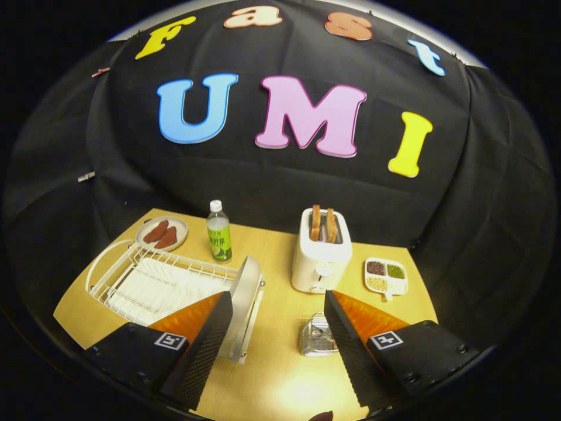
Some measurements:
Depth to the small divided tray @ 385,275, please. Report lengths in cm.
49.0 centimeters.
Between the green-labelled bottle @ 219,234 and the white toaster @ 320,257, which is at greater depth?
The green-labelled bottle.
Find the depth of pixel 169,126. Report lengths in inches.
21.8 inches.
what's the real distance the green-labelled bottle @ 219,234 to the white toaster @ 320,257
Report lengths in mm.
246 millimeters.
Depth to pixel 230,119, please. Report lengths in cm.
55.2 centimeters.
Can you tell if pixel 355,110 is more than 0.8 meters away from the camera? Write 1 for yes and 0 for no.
0
